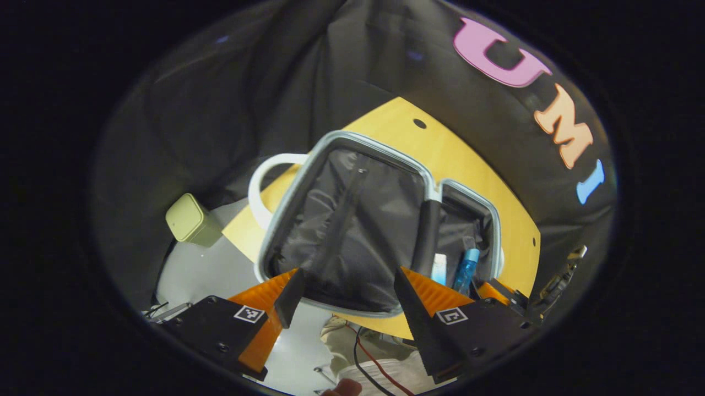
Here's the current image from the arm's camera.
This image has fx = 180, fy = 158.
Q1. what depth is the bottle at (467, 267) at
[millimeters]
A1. 305

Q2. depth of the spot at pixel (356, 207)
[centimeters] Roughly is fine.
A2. 28

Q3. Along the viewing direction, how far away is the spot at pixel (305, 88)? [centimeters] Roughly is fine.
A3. 62

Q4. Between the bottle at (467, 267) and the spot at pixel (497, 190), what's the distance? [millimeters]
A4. 439

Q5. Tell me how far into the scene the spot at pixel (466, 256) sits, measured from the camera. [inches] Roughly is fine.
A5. 13

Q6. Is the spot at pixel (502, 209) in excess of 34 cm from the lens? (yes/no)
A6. Yes

